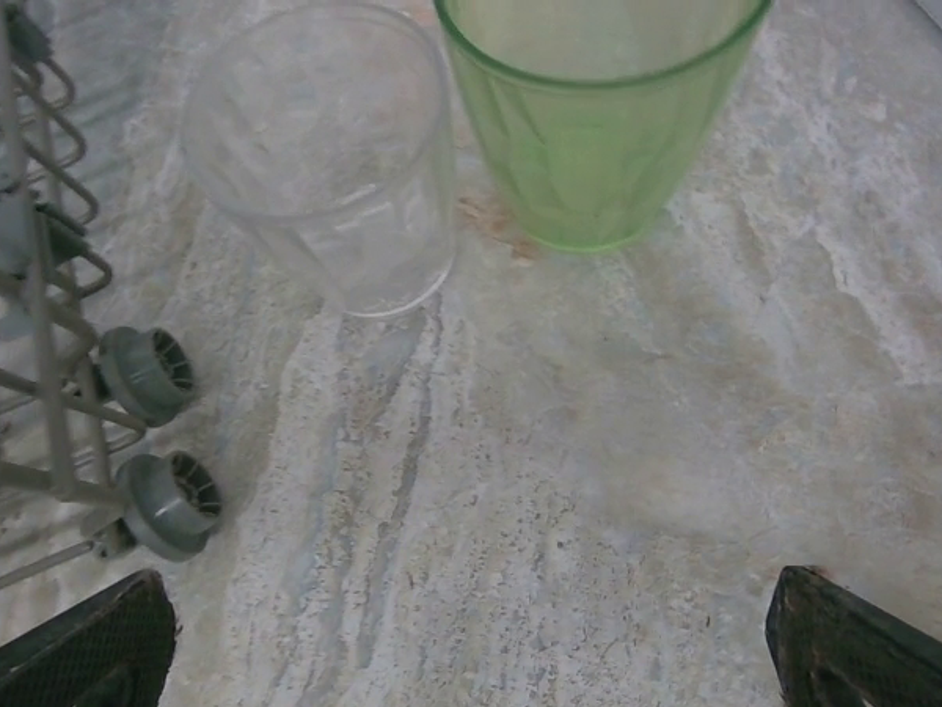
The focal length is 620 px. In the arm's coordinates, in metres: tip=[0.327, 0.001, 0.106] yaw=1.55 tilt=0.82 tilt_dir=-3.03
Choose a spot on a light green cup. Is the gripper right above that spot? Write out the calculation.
Light green cup: at (600, 110)
Where the gripper would land: (514, 605)
Offset right in the image ≈ 0.030 m
Offset up in the image ≈ 0.107 m
Image right, in the arm's axes = (cos(yaw), sin(yaw)) = (cos(1.55), sin(1.55)) = (0.021, 1.000)
Image up, in the arm's axes = (-sin(yaw), cos(yaw)) = (-1.000, 0.021)
Move = offset right × image right + offset up × image up = 0.030 × (0.021, 1.000) + 0.107 × (-1.000, 0.021) = (-0.106, 0.032) m
Target = tip + move = (0.327, 0.001) + (-0.106, 0.032) = (0.221, 0.033) m
Distance to move = √((-0.106)² + 0.032²) = 0.111 m
Lined up (within 0.02 m)? 0.111 ≥ 0.02, so no
